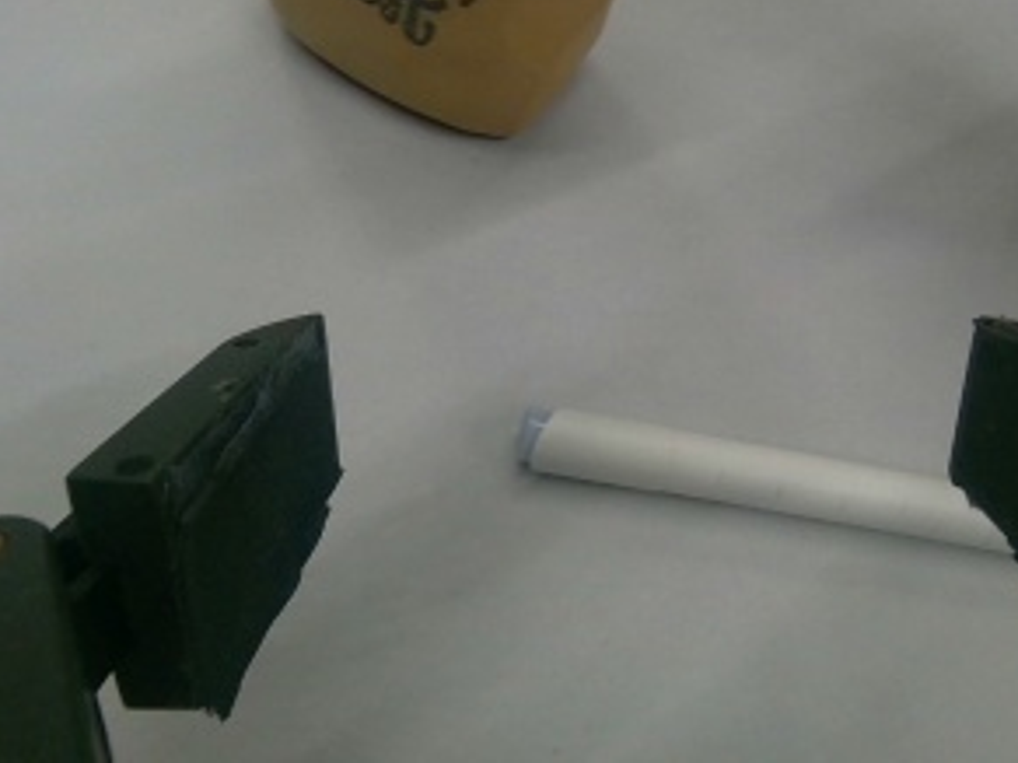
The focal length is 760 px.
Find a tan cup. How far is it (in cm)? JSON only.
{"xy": [449, 12], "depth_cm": 15.5}
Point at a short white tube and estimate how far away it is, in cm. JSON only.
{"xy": [585, 446], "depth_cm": 14.3}
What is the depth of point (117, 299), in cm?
14.3
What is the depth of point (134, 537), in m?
0.062
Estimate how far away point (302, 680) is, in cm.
11.9
